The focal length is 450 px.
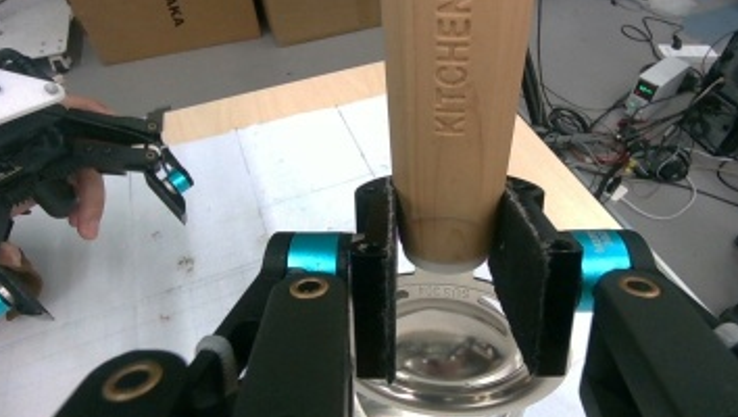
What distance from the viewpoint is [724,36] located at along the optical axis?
1.788 m

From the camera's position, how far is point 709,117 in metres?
1.330

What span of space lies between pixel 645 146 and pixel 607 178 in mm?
201

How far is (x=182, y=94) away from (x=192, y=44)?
0.291 metres

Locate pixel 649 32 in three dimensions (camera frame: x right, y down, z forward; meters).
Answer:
(1.194, -0.751, 1.828)

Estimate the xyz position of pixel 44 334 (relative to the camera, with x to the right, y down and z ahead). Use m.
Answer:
(-0.274, 0.107, 0.400)

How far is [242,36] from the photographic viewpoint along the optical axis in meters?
1.875

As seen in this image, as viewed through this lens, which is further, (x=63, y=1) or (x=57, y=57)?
(x=63, y=1)

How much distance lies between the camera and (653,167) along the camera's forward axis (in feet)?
4.306

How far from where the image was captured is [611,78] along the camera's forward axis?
1650mm

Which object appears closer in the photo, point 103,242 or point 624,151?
point 103,242

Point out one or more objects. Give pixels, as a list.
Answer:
- utensil [457,359]

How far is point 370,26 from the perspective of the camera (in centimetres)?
191.0

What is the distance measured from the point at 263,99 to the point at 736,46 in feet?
4.445

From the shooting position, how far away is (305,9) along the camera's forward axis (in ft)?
5.802

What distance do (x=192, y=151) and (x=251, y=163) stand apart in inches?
2.98

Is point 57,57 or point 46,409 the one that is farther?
point 57,57

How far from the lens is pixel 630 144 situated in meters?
1.383
